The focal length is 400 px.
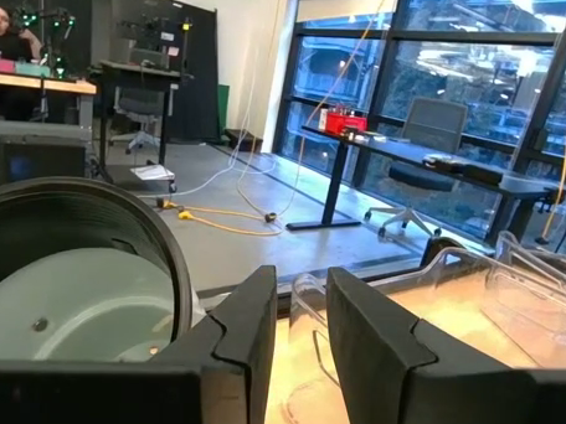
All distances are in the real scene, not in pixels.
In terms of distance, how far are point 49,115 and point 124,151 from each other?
4.522 feet

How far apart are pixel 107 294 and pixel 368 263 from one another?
2776mm

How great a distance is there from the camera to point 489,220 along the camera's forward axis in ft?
11.508

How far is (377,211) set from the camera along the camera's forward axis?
3.815m

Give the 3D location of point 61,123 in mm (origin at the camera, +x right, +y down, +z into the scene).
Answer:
(-1442, -578, 2530)

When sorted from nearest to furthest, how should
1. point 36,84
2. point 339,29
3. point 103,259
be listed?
point 103,259 < point 36,84 < point 339,29

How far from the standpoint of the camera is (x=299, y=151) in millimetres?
5195

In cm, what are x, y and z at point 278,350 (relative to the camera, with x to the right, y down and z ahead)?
(-0.5, 13.4, 38.9)

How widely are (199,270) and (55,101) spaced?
1.442 meters

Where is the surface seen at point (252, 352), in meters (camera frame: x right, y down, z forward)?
(-0.005, 0.022, 0.061)

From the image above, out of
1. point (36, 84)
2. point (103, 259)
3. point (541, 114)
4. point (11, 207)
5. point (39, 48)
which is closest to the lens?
point (11, 207)

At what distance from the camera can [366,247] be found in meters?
3.116

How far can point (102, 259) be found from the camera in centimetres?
15.6

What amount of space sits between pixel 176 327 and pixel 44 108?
8.982 feet

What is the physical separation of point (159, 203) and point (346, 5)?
10.446ft

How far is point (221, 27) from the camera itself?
5.261 metres

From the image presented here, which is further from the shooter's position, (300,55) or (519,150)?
(300,55)

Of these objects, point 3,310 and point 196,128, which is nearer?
point 3,310

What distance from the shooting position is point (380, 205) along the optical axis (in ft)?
13.600

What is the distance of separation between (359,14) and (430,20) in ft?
2.814

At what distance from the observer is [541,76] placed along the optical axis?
330.3cm

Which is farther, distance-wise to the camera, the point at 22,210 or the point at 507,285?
the point at 507,285

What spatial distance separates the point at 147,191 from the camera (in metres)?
3.146
